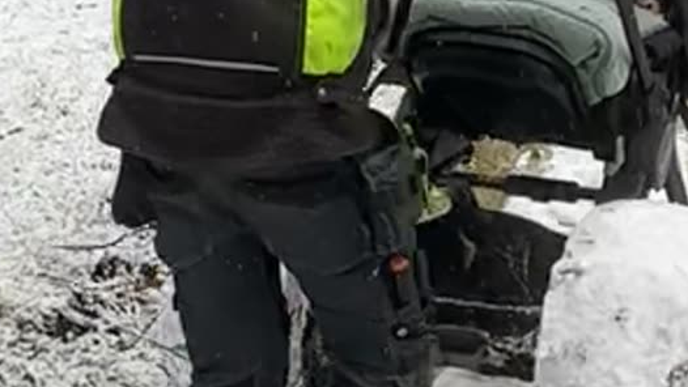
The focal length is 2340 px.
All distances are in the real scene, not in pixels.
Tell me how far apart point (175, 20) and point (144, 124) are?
7.3 inches

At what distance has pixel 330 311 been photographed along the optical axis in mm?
4027

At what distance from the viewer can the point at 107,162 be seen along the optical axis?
6667mm

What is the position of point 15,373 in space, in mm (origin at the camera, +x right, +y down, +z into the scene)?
(-768, 421, 5434)

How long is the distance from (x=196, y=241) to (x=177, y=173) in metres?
0.13

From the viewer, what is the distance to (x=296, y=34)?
3.82 meters

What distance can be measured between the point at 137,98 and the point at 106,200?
8.22ft

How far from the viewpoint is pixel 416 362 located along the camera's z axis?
4.07m

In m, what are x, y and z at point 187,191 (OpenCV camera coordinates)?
(-0.26, 0.00, 3.94)

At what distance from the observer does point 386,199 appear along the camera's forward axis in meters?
3.93

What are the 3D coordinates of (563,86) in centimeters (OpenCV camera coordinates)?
(44, -21, 470)

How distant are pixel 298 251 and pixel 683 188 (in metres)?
1.52

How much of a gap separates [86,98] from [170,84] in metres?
3.37

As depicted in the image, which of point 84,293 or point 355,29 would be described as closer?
point 355,29

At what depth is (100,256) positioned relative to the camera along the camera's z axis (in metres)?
5.96

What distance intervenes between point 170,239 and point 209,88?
0.31 meters

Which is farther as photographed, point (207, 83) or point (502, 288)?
point (502, 288)

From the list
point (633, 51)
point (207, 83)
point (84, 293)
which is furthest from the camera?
point (84, 293)

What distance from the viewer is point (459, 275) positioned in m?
5.09

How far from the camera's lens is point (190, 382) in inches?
178

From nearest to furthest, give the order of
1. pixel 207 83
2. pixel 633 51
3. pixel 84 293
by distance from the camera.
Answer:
pixel 207 83
pixel 633 51
pixel 84 293

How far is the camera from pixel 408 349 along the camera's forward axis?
4.05 meters

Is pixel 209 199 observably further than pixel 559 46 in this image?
No
